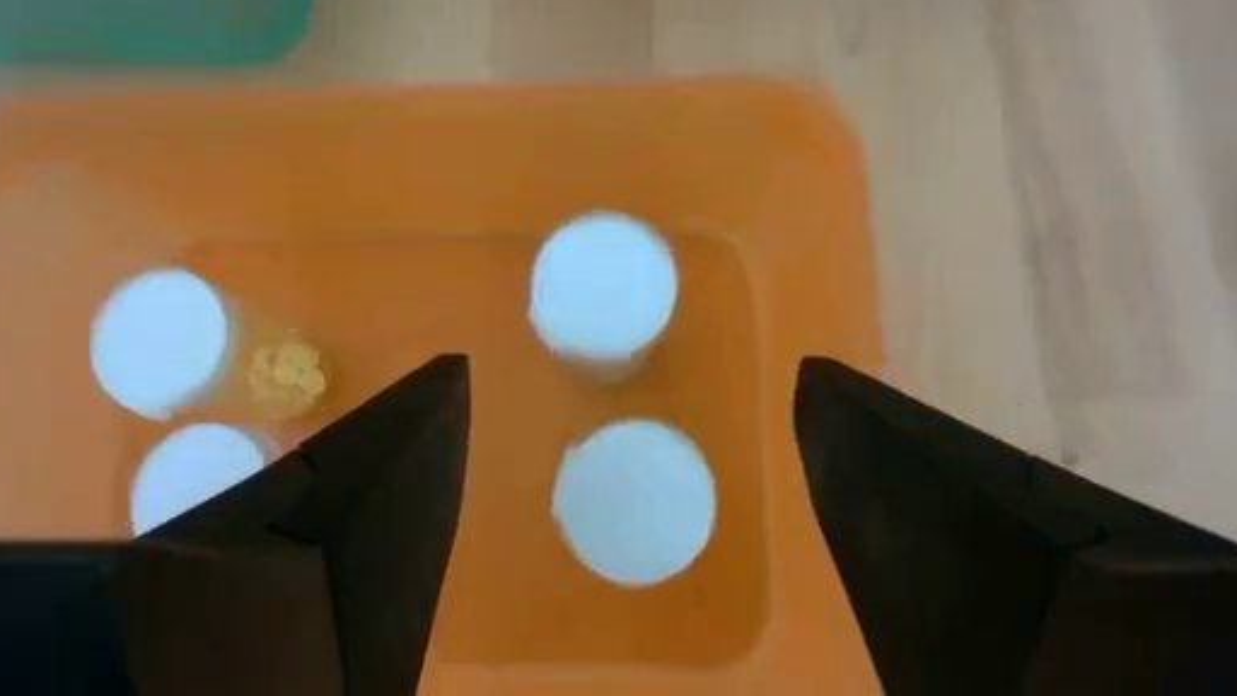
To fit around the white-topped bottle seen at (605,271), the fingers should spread 2.6 cm.
